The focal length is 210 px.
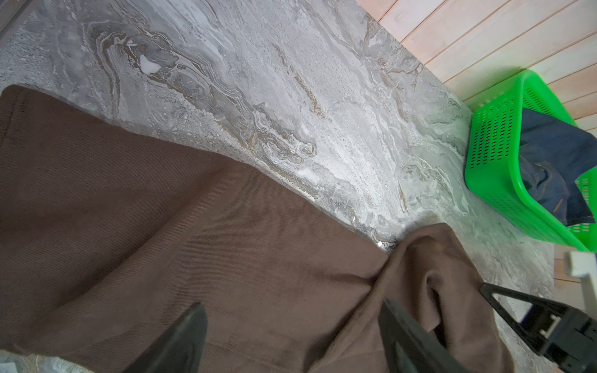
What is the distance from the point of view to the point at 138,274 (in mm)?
203

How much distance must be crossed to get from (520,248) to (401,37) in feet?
1.803

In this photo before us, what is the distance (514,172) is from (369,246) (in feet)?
0.898

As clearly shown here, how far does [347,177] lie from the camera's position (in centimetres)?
32.9

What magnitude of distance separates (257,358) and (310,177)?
0.723 feet

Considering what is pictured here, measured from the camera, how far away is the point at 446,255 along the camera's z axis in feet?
1.103

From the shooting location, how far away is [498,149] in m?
0.388

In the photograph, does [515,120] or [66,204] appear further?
[515,120]

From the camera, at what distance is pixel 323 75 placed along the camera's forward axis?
0.333 metres

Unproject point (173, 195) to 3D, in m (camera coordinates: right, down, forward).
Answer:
(-0.132, 0.003, 0.233)

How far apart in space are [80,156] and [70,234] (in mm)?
71

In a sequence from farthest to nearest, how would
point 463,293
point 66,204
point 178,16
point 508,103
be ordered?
point 508,103 > point 463,293 > point 178,16 > point 66,204

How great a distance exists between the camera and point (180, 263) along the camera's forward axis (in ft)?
0.740

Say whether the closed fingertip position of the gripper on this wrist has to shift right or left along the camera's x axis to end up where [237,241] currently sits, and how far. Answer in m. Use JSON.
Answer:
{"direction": "left", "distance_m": 0.065}

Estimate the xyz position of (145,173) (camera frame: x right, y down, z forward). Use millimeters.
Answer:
(-157, -20, 225)

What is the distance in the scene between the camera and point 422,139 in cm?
41.0

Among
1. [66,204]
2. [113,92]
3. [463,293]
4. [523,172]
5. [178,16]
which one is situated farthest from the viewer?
[523,172]

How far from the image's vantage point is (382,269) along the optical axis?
0.330 metres

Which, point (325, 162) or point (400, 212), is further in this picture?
point (400, 212)

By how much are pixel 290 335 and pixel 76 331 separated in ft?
0.686

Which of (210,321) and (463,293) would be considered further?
(463,293)

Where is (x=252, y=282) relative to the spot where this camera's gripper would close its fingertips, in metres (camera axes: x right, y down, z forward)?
(-0.047, 0.050, 0.160)

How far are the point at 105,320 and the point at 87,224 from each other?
0.278ft

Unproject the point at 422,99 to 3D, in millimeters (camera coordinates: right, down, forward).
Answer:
(265, -177, 424)

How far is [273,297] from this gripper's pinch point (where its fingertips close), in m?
0.185

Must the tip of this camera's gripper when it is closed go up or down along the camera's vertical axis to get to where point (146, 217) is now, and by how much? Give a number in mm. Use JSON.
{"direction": "up", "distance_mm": 27}

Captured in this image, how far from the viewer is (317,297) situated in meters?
0.283
